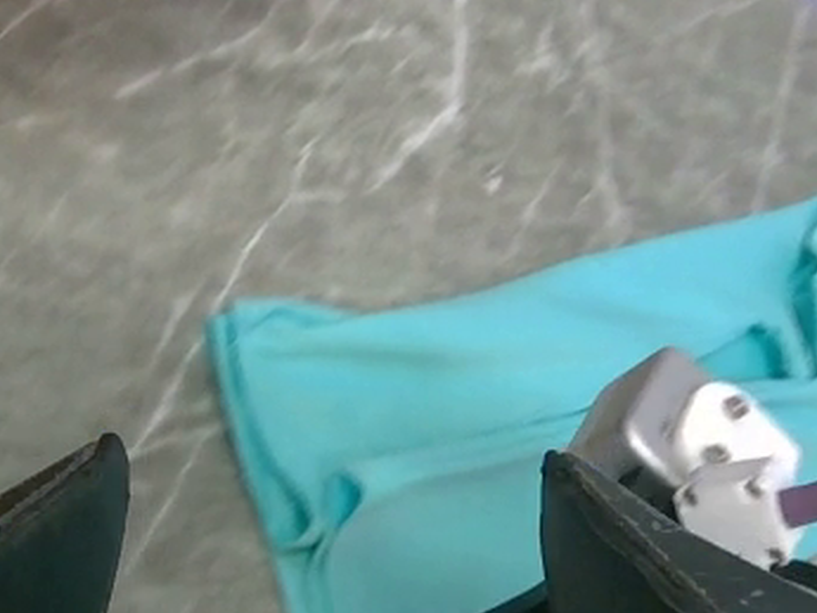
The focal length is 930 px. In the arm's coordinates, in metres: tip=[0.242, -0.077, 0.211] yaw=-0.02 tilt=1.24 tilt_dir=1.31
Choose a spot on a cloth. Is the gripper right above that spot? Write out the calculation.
Cloth: pixel (389, 434)
Going straight down, the gripper lands at: (3, 545)
Offset right in the image ~ 0.148 m
Offset up in the image ~ 0.055 m
Image right, in the arm's axes = (cos(yaw), sin(yaw)) = (cos(-0.02), sin(-0.02)) = (1.000, -0.020)
Image up, in the arm's axes = (-sin(yaw), cos(yaw)) = (0.020, 1.000)
Move = offset right * image right + offset up * image up = 0.148 * (1.000, -0.020) + 0.055 * (0.020, 1.000) = (0.149, 0.052) m
New position = tip + move = (0.242, -0.077) + (0.149, 0.052) = (0.391, -0.025) m
Distance to move = sqrt(0.149**2 + 0.052**2) = 0.158 m
Lined up (within 0.02 m)? 0.158 >= 0.02, so no
